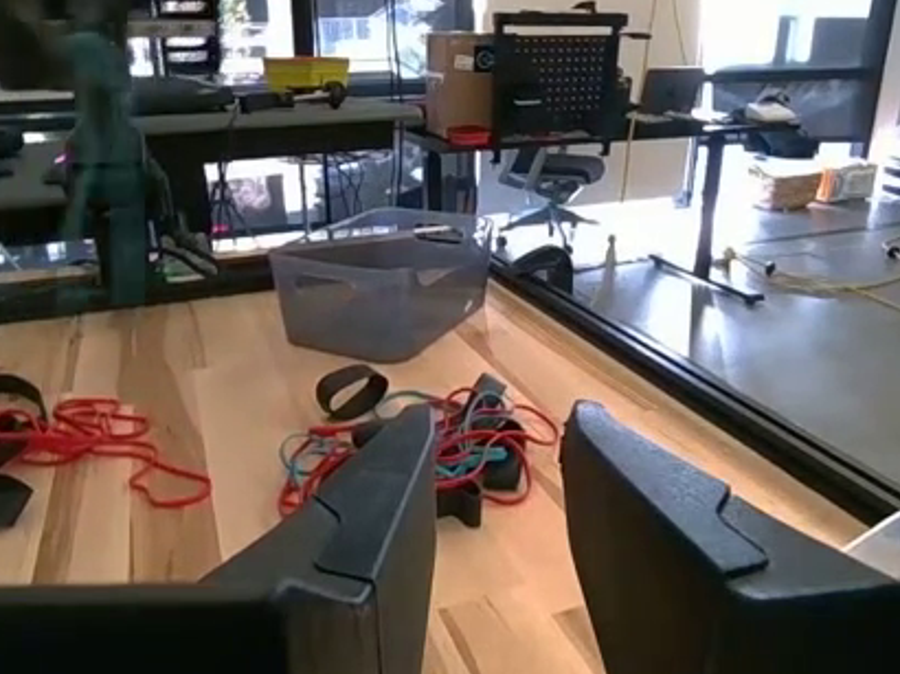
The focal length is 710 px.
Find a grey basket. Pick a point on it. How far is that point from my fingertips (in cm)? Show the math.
Where the fingertips would meet: at (509, 436), depth ≈ 10.9 cm
Grey basket: at (378, 279), depth ≈ 54.5 cm
Ahead = object depth - fingertip depth = 54.5 - 10.9 = 43.6 cm
Right of the fingertips ≈ -5.7 cm
Down from the fingertips ≈ -4.6 cm
Total distance = √(ahead² + right² + down²) = √(43.6² + (-5.7)² + (-4.6)²) = 44.2 cm
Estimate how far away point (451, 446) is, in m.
0.415
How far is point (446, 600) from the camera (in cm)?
32.8
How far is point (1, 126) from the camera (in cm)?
124.1
